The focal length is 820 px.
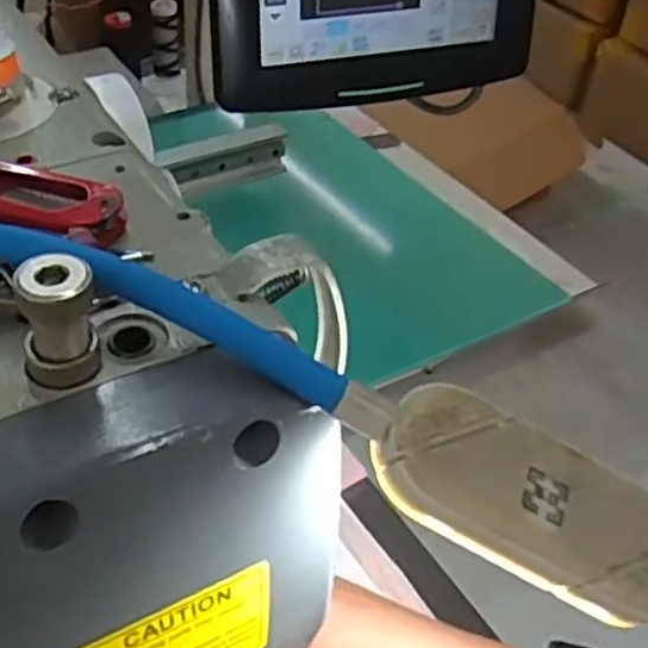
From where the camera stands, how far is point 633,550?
0.195 metres

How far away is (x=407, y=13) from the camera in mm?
493

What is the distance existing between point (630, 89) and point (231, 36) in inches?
42.06

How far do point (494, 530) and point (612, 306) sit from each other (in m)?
0.454

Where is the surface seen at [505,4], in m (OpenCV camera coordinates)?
(0.114, -0.203, 0.521)

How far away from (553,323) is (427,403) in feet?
1.430

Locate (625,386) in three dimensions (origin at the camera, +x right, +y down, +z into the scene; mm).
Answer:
(194, 39, 558)

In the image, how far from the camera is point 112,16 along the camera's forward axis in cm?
97.8

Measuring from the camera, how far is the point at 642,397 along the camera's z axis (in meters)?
0.550

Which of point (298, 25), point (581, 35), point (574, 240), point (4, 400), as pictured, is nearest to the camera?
point (4, 400)

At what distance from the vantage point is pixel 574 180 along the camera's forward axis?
47.75 inches

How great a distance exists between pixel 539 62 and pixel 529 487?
1407 mm

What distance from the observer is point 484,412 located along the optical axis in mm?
196

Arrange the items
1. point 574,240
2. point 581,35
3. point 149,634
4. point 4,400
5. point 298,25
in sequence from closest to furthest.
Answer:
point 4,400 → point 149,634 → point 298,25 → point 574,240 → point 581,35

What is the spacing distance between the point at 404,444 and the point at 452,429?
13 mm

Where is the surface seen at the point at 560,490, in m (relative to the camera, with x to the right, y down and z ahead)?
(0.053, 0.037, 0.194)

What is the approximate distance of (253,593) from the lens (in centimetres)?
21.3

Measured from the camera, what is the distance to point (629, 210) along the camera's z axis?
121.8 centimetres

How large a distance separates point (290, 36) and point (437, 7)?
96mm

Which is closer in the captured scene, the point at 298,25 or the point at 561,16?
the point at 298,25

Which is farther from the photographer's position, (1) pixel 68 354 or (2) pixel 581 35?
(2) pixel 581 35

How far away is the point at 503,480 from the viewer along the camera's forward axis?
191mm

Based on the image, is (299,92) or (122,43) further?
(122,43)
